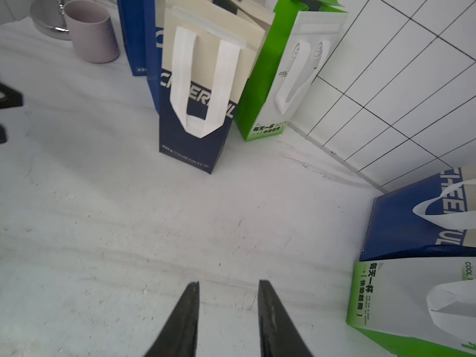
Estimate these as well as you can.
Which way and how far, horizontally and vertically, to line the fingers up with the bag near (428, 306) in millimeters?
262 mm to the right, 171 mm down
Could you tell me how far to the left or right the white handle strap near (300, 62) is from the fingers in millimeters?
119 mm to the right
How much more must the gripper move forward for its fingers to be level with the white handle strap near (300, 62) in millimeters?
330 mm
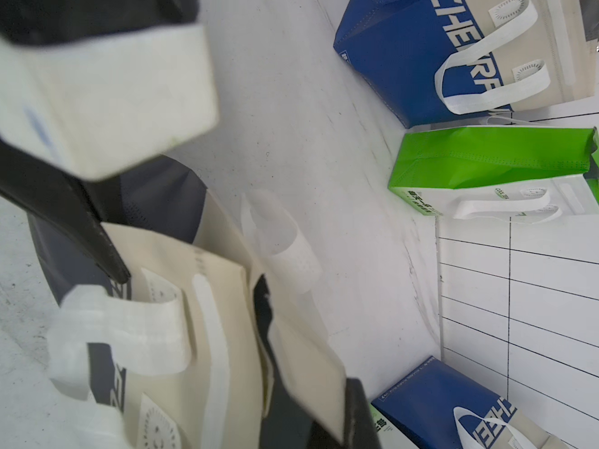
Which way and how far, horizontally and vertically, to line the fingers up with the bag near (461, 34) in millimeters?
127 mm to the right, 115 mm up
Could you tell me how far to the left or right the white handle near (470, 209) is from the fingers in millimeters?
176 mm to the right
How much more must the gripper move forward for its fingers to be level with the white handle near (470, 209) in millimeters?
329 mm
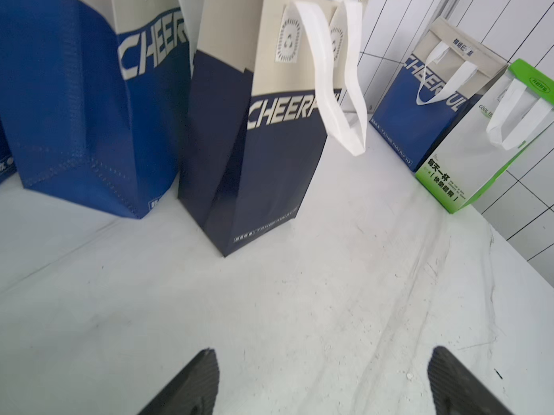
Which way and how far, horizontally and vertically, to line the fingers up with the takeout bag near (81, 35) in millimeters?
160 mm to the left, 104 mm up
How much more must the gripper move forward for its fingers to be level with the takeout bag near (81, 35) in millimeters?
152 mm
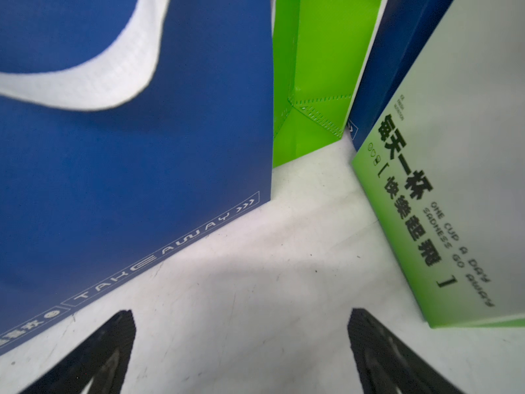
Which way and how far, horizontally and vertically, to line the fingers up with the green bag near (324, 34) in millimeters?
49 mm to the right, 110 mm up
How much more must the gripper move forward for its fingers to be level with the green bag in millimeters?
94 mm
